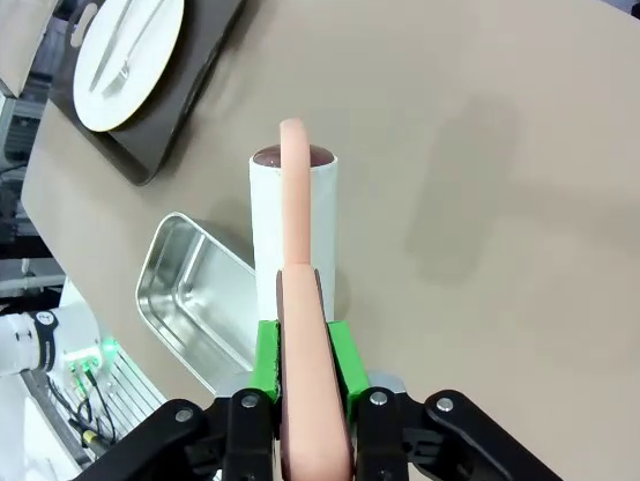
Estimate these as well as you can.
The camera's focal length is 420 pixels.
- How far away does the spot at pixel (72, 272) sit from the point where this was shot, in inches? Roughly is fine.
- 23 inches
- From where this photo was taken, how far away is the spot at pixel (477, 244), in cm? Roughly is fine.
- 31 centimeters
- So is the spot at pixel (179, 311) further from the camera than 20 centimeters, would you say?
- yes
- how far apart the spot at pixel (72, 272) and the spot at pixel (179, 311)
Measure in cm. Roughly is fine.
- 27 centimeters
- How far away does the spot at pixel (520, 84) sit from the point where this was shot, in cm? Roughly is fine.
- 29 centimeters
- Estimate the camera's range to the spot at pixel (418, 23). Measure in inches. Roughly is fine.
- 13 inches
